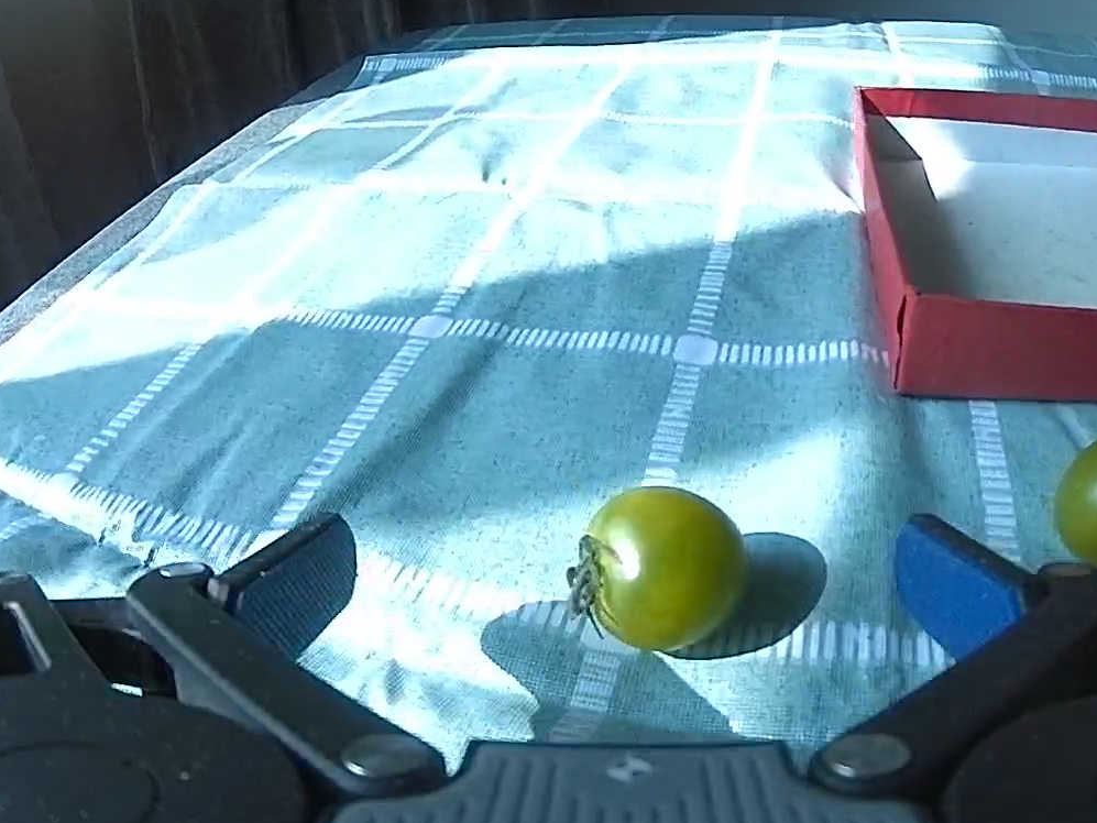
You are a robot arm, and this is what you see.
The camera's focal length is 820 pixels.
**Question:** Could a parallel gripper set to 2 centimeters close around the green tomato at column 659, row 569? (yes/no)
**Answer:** no

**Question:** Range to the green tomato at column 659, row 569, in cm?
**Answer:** 15.4 centimeters

